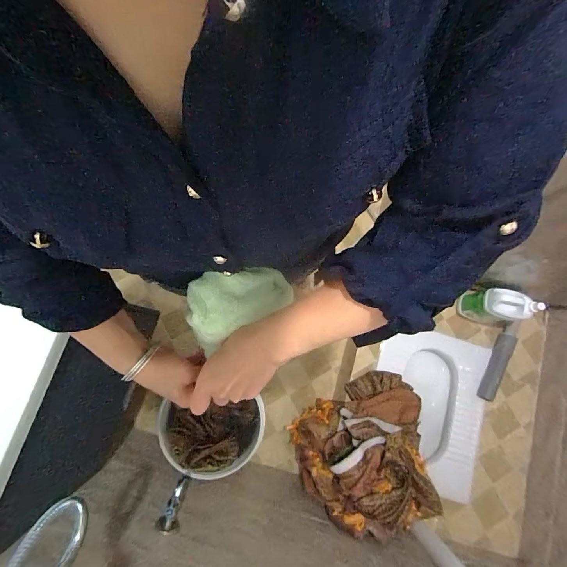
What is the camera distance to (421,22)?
0.169 meters

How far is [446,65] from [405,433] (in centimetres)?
105.2

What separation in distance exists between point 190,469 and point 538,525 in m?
1.074

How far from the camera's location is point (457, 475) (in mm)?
1037

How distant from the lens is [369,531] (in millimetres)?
852

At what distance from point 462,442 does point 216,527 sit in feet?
2.799

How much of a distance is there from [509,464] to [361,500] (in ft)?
1.963

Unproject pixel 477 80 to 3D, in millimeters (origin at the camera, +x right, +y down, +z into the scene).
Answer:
(102, -107, 160)

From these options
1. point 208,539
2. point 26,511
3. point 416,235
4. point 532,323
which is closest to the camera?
point 416,235

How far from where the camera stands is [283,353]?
0.307 meters

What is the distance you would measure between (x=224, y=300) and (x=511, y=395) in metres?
1.237

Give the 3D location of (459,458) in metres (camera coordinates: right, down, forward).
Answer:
(0.608, 0.607, 1.055)

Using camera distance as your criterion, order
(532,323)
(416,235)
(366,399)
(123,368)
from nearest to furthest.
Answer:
(416,235) < (123,368) < (366,399) < (532,323)

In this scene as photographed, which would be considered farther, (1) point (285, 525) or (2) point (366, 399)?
(2) point (366, 399)

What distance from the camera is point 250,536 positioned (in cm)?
75.6

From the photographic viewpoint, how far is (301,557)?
28.91 inches

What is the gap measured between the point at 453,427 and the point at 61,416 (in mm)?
1205

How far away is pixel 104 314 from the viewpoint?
1.174 ft

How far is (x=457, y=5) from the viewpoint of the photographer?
15.4cm

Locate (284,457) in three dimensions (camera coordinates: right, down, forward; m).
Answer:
(0.005, 0.661, 1.158)

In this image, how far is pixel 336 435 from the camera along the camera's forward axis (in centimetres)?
96.2

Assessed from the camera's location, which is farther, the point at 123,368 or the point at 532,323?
the point at 532,323
